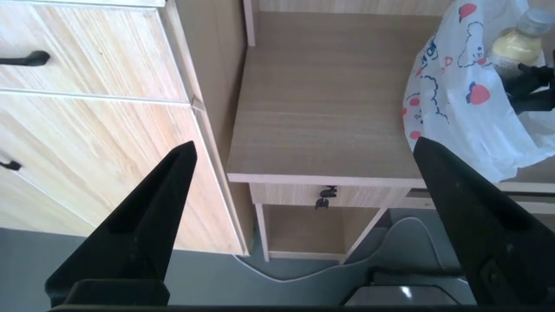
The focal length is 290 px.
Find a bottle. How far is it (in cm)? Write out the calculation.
Location: (517, 47)
Opposite edges: (512, 30), (537, 56)
Apparent size = sqrt((537 - 512)^2 + (56 - 30)^2) = 36 px
Real size: about 5.2 cm
Distance from the camera = focal length * real size / apparent size = 290 * 5.2 / 36 = 41.9 cm
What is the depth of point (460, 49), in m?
0.399
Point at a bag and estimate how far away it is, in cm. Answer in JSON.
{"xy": [457, 109], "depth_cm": 40.1}
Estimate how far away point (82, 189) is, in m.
0.668
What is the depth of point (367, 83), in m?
0.576
